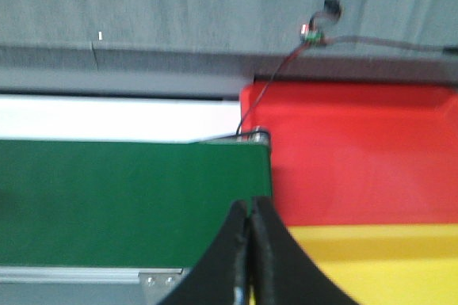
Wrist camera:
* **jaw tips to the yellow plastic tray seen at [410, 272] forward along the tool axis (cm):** 21.3
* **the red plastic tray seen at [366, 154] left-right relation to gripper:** right
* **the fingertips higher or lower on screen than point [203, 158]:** lower
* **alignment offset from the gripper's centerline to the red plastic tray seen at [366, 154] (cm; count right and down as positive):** [+15.1, +14.8]
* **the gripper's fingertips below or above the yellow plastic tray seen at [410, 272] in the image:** above
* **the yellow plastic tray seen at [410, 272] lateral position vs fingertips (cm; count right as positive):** +15.5
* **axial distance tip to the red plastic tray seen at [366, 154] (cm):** 37.2
